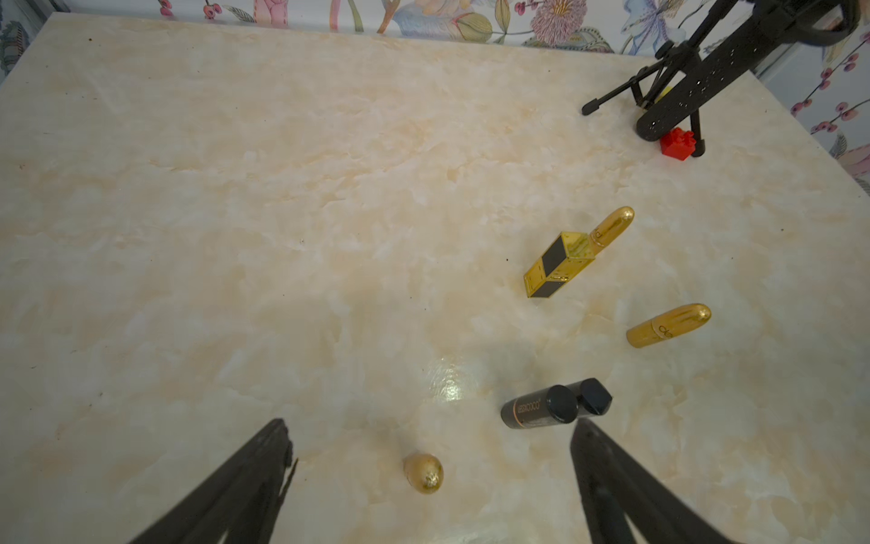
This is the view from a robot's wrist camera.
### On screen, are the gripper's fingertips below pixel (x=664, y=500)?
No

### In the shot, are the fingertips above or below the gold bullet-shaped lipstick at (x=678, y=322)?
Below

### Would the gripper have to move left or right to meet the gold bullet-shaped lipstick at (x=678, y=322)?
Right

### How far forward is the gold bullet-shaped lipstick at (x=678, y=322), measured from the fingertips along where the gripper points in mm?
About 134mm

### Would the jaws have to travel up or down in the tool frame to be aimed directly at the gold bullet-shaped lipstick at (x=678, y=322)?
Down

